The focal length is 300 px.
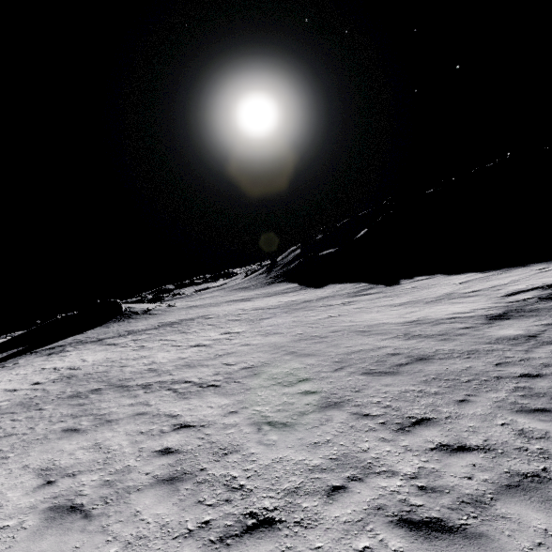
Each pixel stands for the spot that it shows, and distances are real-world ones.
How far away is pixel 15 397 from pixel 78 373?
3.07m

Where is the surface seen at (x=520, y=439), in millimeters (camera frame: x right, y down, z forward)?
(4521, 3065, 5608)

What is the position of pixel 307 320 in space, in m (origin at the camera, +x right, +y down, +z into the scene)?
(2.20, 3.27, 21.25)

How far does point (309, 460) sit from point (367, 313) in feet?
51.0

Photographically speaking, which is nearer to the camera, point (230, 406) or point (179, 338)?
point (230, 406)

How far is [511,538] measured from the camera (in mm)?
3799

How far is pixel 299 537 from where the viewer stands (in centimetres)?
415

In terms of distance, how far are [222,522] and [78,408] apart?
28.7 feet

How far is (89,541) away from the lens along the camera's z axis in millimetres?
4501

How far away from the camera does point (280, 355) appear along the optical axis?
1361 cm

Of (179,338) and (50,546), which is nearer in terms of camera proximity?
(50,546)

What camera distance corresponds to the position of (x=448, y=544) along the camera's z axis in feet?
12.5

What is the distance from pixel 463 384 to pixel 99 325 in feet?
147

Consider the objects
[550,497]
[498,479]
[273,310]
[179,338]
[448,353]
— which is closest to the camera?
[550,497]

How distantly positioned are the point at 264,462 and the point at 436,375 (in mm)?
5846

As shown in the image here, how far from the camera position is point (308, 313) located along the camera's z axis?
966 inches

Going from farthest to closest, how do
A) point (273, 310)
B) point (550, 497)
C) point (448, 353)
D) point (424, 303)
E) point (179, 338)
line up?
1. point (273, 310)
2. point (179, 338)
3. point (424, 303)
4. point (448, 353)
5. point (550, 497)

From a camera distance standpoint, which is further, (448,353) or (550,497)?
(448,353)

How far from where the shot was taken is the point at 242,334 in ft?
65.3

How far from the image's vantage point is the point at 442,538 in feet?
12.8

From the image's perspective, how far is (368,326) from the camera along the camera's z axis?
647 inches

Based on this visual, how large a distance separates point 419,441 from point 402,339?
24.6 feet

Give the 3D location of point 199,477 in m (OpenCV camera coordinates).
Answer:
(-1.48, 3.91, 5.74)
